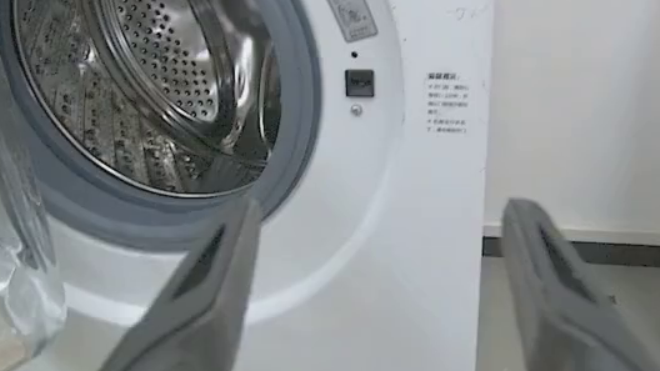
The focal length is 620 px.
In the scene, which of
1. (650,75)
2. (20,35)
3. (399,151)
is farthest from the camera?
(650,75)

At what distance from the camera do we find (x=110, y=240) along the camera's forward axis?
596 millimetres

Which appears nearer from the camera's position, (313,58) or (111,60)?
(313,58)

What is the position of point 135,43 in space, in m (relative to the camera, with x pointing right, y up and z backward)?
(-0.279, 0.206, -0.903)

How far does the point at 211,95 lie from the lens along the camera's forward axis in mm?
919

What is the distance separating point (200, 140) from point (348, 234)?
47.5 centimetres

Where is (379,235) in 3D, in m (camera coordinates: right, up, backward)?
(0.040, -0.040, -0.503)

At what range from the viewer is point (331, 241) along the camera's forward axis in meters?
0.536

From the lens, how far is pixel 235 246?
100mm

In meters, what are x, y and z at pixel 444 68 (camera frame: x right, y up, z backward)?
(0.080, 0.083, -0.428)

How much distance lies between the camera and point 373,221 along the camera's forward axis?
0.503 metres

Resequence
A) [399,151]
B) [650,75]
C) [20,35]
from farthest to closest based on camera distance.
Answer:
1. [650,75]
2. [20,35]
3. [399,151]

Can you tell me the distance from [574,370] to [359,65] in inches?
15.63

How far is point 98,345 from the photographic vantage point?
0.632 metres

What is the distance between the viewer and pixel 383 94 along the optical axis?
465mm

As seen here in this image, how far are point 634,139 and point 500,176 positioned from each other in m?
0.209

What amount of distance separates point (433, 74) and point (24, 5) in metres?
0.423

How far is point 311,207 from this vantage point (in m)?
0.527

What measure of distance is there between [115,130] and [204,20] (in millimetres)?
194

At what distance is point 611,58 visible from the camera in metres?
0.868

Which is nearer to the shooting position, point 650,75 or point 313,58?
point 313,58

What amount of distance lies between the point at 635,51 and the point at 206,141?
642 millimetres

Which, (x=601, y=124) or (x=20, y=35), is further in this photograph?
(x=601, y=124)
